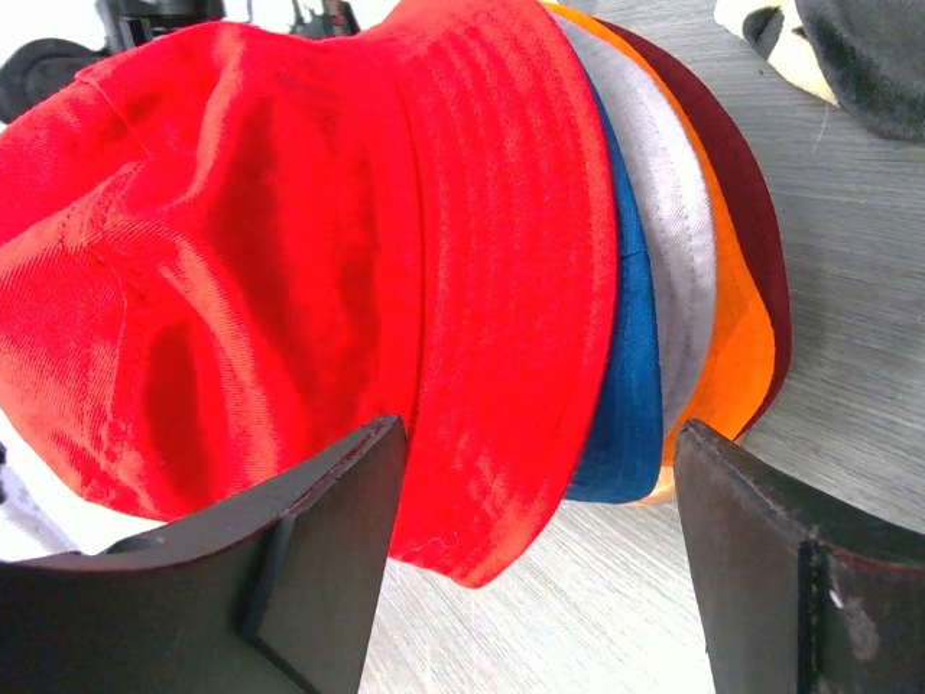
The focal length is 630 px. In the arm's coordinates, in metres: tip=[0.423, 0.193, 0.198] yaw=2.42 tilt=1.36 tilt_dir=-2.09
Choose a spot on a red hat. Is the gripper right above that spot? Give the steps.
Red hat: at (281, 237)
Spot straight below the gripper: (642, 461)
Error right in the picture ≈ -0.038 m
Error up in the picture ≈ 0.046 m
Picture right, in the arm's axes = (cos(yaw), sin(yaw)) = (cos(2.42), sin(2.42)) = (-0.751, 0.661)
Picture up, in the arm's axes = (-sin(yaw), cos(yaw)) = (-0.661, -0.751)
Move = error right × picture right + error up × picture up = -0.038 × (-0.751, 0.661) + 0.046 × (-0.661, -0.751) = (-0.002, -0.060) m
Target = tip + move = (0.423, 0.193) + (-0.002, -0.060) = (0.421, 0.133) m
Length of the move = √((-0.002)² + (-0.060)²) = 0.060 m
Lined up (within 0.02 m)? 0.060 ≥ 0.02, so no
